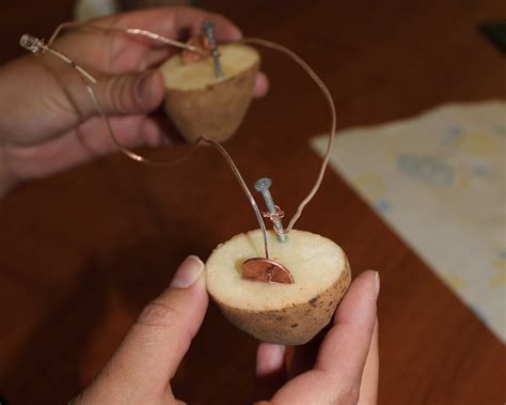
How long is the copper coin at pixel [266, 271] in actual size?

0.019 meters.

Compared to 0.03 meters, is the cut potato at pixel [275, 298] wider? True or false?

True.

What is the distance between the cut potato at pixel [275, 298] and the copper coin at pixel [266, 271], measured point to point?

0.010 meters.

